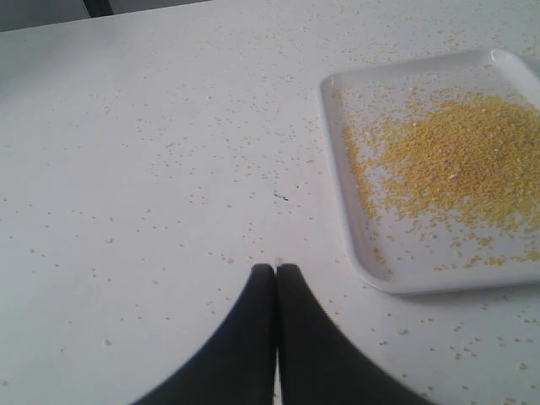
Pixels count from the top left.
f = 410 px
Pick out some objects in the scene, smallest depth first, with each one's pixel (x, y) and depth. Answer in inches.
1. white plastic tray: [392, 259]; 10.7 in
2. yellow grain pile: [472, 159]; 12.5 in

